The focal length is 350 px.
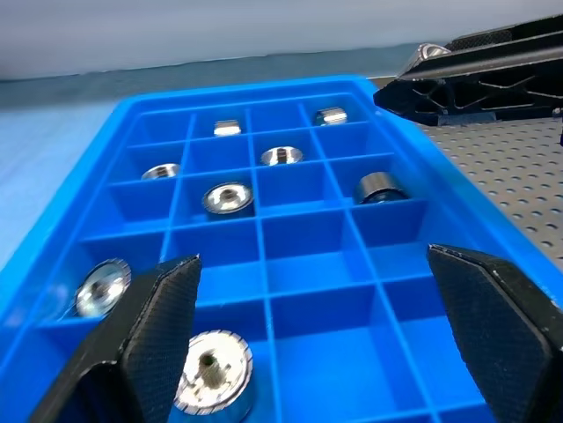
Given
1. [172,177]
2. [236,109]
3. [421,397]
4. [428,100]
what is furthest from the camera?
[236,109]

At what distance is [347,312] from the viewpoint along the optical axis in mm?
168

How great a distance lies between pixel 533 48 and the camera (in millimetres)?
121

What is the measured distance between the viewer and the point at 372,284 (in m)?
0.157

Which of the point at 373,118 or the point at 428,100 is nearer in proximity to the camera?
the point at 428,100

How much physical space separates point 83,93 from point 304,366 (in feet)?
1.658

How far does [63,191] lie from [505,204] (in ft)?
0.987

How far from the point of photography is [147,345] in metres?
0.067

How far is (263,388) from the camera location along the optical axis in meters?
0.156

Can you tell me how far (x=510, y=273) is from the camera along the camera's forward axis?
0.245 feet

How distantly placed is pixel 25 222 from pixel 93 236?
121 mm

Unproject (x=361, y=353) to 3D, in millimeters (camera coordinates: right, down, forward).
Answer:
(38, 67, 167)

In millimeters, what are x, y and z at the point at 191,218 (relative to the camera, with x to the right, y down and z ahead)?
(-63, 3, 242)

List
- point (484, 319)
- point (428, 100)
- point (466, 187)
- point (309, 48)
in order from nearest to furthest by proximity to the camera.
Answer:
point (484, 319) → point (428, 100) → point (466, 187) → point (309, 48)

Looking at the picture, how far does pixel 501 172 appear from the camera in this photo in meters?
0.293

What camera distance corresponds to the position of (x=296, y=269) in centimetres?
21.0

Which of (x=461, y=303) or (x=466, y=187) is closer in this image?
(x=461, y=303)

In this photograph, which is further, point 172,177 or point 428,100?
point 172,177

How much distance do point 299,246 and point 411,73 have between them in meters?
0.113

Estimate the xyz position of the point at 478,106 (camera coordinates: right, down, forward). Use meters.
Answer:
(0.079, -0.044, 0.138)

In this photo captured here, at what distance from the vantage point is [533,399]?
62 mm

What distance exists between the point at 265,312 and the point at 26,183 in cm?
28.7

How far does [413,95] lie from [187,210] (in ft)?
0.522
